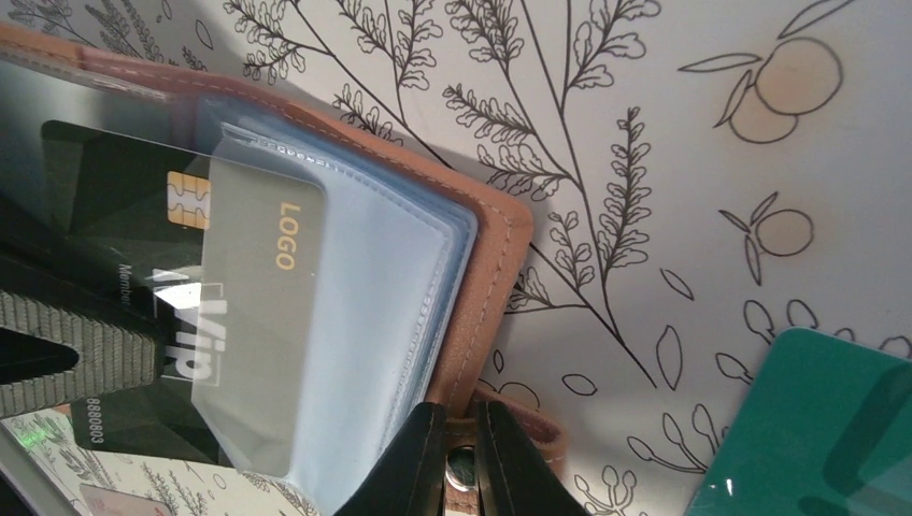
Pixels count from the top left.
Does the teal-green card at column 815, row 452 lie on the left-hand or right-hand side of the gripper?
a) left
b) right
Answer:
b
How far off is the teal-green card at column 815, row 452 from whoever took this picture?
a) 7 cm
b) 12 cm
Answer:
a
